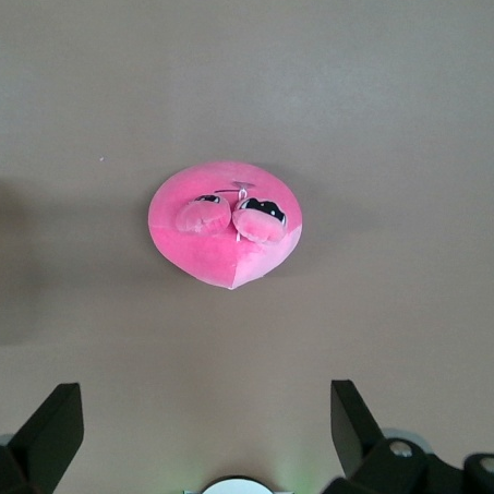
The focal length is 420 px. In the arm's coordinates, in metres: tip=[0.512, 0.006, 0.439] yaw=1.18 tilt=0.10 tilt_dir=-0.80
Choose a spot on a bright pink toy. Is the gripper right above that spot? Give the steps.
Bright pink toy: at (224, 218)
Spot straight below the gripper: (232, 234)
Offset right in the picture ≈ -0.007 m
Offset up in the picture ≈ 0.022 m
Picture right, in the arm's axes = (cos(yaw), sin(yaw)) = (cos(1.18), sin(1.18)) = (0.381, 0.925)
Picture up, in the arm's axes = (-sin(yaw), cos(yaw)) = (-0.925, 0.381)
Move = offset right × picture right + offset up × picture up = -0.007 × (0.381, 0.925) + 0.022 × (-0.925, 0.381) = (-0.023, 0.002) m
Goal = tip + move = (0.512, 0.006) + (-0.023, 0.002) = (0.489, 0.008) m
Distance to move = √((-0.023)² + 0.002²) = 0.023 m
Lined up (within 0.02 m)? 0.023 ≥ 0.02, so no
